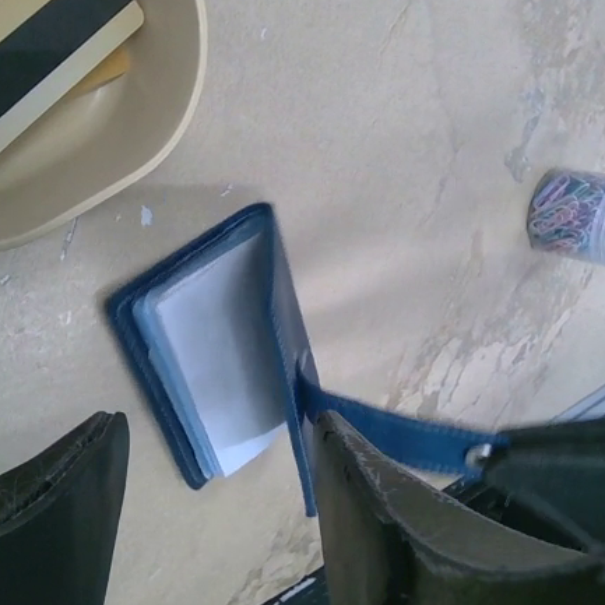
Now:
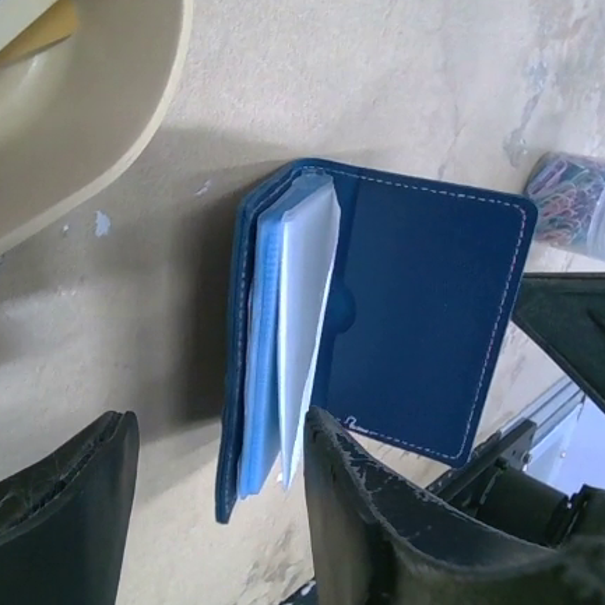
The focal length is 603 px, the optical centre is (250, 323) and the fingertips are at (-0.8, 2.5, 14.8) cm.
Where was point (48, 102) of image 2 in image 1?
[108, 119]
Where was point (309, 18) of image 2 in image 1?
[312, 56]
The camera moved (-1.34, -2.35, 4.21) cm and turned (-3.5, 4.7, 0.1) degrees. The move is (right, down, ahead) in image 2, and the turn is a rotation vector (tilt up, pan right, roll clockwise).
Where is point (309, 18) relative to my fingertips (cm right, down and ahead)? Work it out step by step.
Same point in image 1: (312, 56)
Lens distortion: small
Corrected for the turn = (312, 56) rotated by (3.5, -4.7, -0.1) degrees = (263, 12)
Disparity in x = 263 − 309 = -46 px
Pixels from centre = 263 − 250 = 13 px
Depth = (focal length × move right − pixels from centre × move ahead) / disparity = (603 × (-1.34) − 13 × 4.21) / (-46) = (-808.02 − 54.73) / (-46) = -862.75 / (-46) = 18.8 cm
Right of the camera = (x − centre x) × depth / focal length = (309 − 250) × 18.8 / 603 = 1.8 cm
Down from the camera = (y − centre y) × depth / focal length = (18 − 323) × 18.8 / 603 = -9.5 cm
From the fingertips = (right, down, depth) − fingertips = (1.8, -9.5, 18.8) − (-0.8, 2.5, 14.8) = (2.6, -12.0, 4.0) cm
Would the fingertips close on that exact spot? no
